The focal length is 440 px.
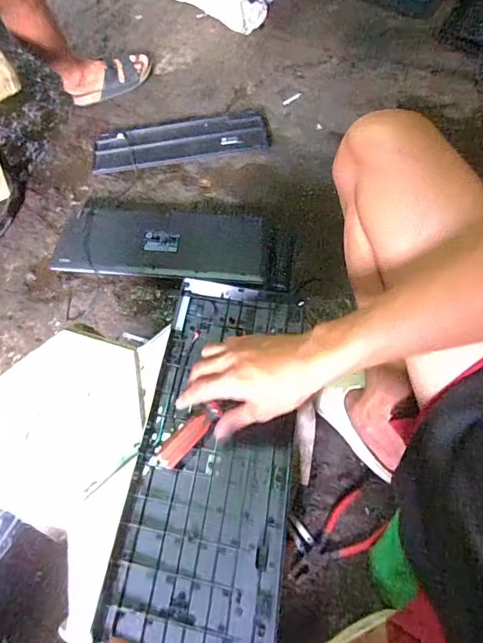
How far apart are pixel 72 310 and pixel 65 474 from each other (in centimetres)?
43.9

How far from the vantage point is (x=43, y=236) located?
0.953 m

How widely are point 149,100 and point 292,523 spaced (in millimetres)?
1066

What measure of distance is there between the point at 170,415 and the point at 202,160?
2.314ft

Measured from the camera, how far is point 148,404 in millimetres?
540

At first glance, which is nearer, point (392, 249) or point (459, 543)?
point (459, 543)

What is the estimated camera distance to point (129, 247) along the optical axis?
34.56 inches

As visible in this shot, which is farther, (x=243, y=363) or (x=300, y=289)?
(x=300, y=289)

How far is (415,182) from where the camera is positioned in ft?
1.545

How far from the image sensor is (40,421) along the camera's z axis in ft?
1.765

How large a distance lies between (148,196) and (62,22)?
74.5 cm

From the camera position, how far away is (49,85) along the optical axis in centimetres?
119.2

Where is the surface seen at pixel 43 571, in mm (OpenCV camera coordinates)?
(-300, 370, 689)

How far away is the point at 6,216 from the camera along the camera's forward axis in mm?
966

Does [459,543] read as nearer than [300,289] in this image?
Yes

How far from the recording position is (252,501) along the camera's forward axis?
1.635 ft

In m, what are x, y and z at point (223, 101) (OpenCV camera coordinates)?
(-0.048, -0.589, 1.111)

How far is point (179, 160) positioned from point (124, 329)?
448 millimetres

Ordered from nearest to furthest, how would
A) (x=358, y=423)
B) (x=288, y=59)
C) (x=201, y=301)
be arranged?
1. (x=201, y=301)
2. (x=358, y=423)
3. (x=288, y=59)

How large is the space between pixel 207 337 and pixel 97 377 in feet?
0.488

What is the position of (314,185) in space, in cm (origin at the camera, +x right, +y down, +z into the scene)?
(17.0, -32.2, 101.3)

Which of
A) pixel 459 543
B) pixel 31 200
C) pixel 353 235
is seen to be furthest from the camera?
pixel 31 200

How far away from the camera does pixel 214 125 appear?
105.6 cm
